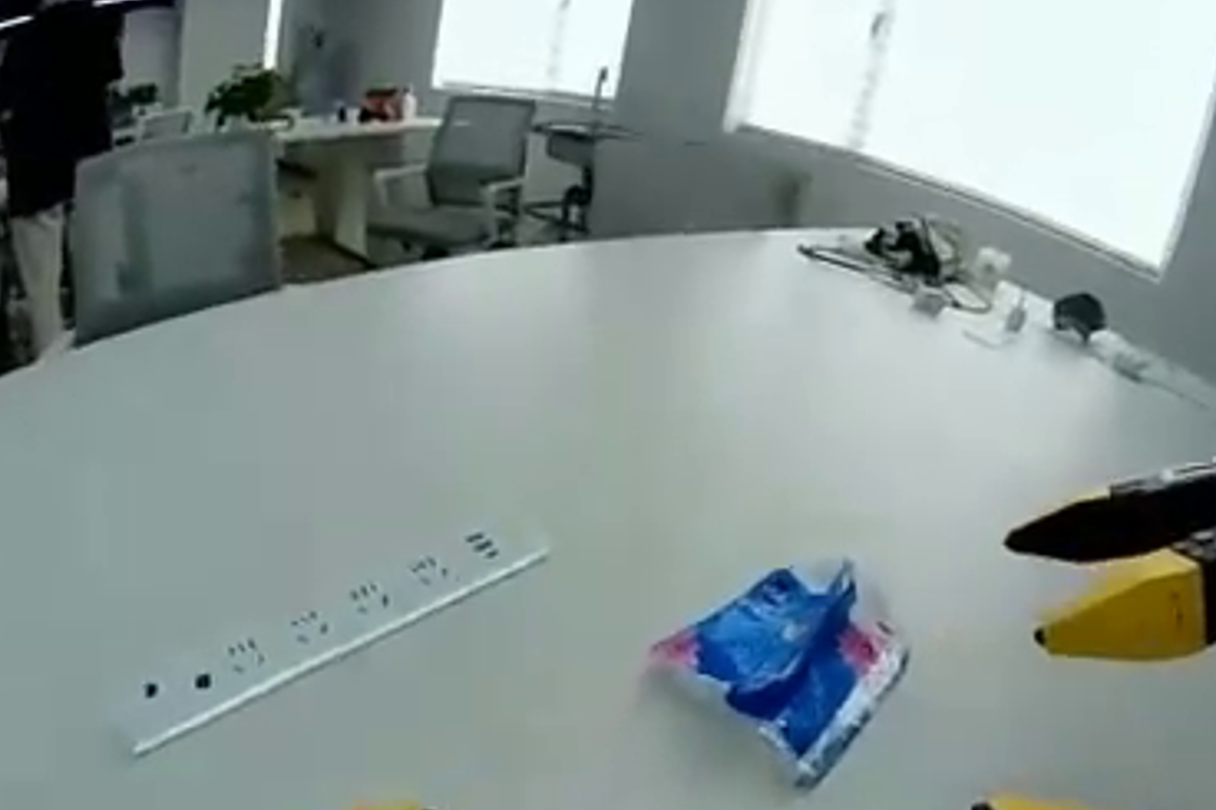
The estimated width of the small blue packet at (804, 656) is 4.2 in.
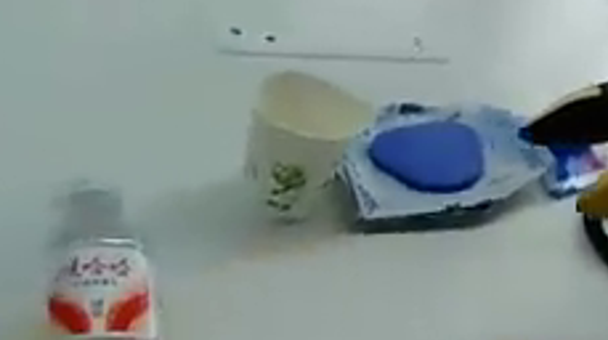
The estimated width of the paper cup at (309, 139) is 2.3 in.
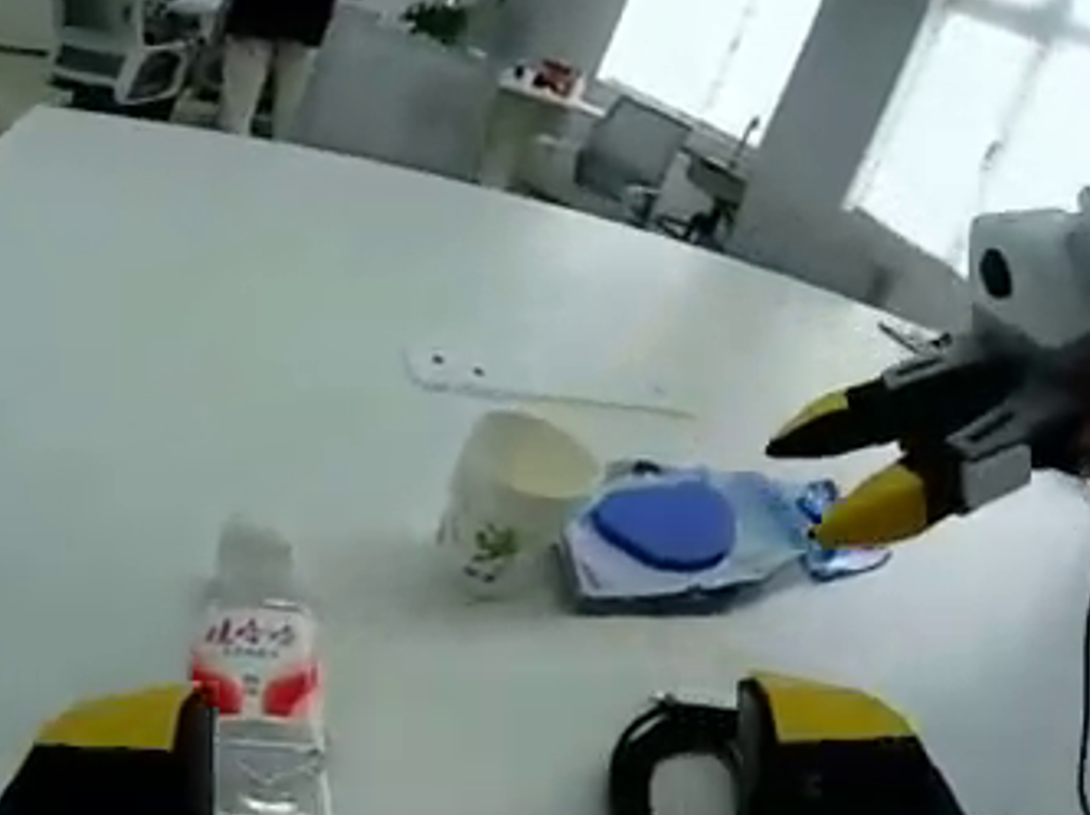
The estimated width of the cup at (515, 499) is 2.3 in.
